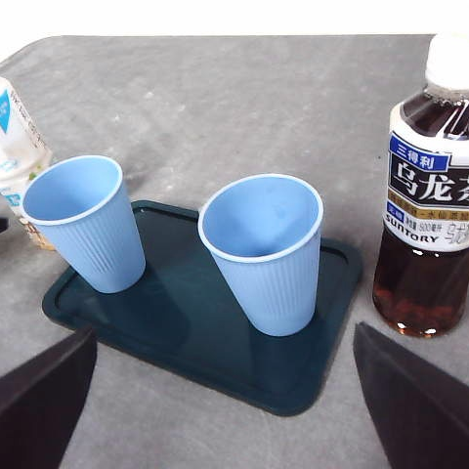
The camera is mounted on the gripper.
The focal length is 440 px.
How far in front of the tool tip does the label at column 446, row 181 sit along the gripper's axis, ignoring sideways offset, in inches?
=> 4.4
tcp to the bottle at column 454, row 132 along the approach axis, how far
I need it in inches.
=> 4.3
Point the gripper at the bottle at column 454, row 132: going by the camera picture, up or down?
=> up
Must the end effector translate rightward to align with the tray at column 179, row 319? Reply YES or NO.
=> NO.
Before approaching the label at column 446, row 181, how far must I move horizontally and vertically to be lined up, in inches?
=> right by 4.3, up by 0.6
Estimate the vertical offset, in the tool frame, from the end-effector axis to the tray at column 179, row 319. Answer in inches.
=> down by 5.1
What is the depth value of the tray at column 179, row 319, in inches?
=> 14.5
